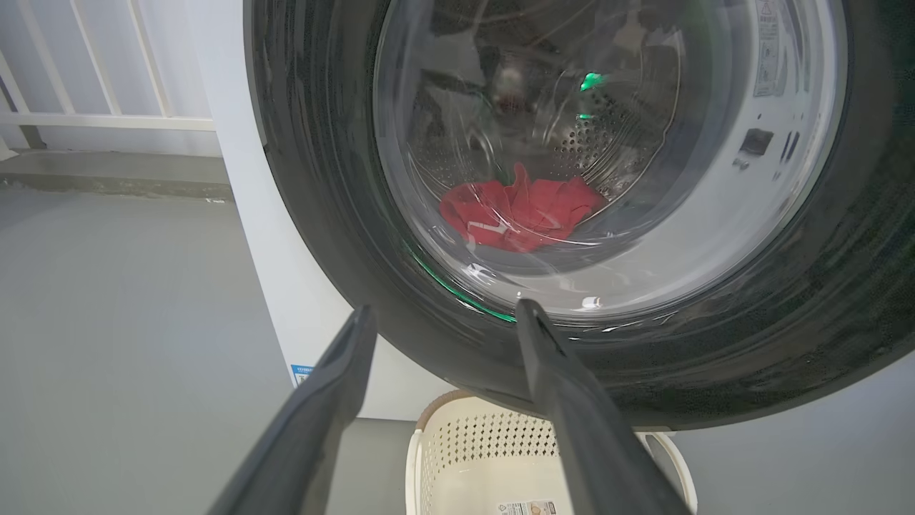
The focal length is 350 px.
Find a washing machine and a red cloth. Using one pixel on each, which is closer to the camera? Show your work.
Washing machine: pixel (624, 159), depth ≈ 34.0 cm
Red cloth: pixel (519, 217), depth ≈ 37.5 cm
Comparison: 34.0 < 37.5
Closer to the camera: washing machine
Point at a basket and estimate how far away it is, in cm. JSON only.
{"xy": [484, 467], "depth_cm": 45.6}
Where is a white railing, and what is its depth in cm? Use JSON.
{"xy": [131, 120], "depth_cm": 91.2}
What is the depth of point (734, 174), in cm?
31.3
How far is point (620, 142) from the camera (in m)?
0.33
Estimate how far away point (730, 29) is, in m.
0.26
